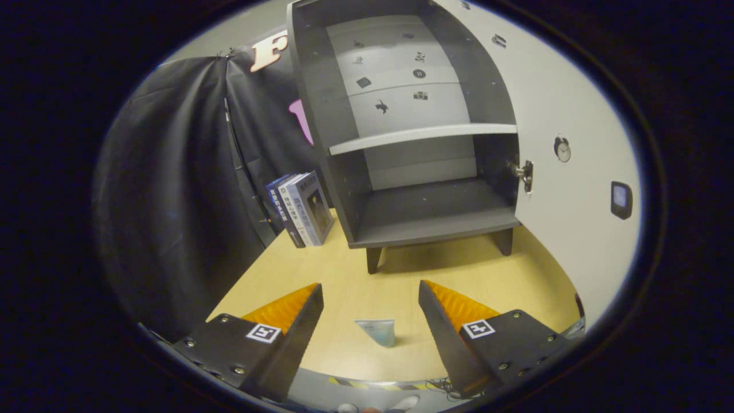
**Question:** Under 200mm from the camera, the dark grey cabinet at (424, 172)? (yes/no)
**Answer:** no

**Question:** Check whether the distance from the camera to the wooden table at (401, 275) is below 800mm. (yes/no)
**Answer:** yes

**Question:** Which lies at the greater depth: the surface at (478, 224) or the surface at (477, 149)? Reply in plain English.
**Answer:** The surface at (477, 149), I'd say.

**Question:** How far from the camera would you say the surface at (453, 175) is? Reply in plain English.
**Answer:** About 538mm.

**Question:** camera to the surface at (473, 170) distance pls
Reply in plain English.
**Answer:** 516mm.

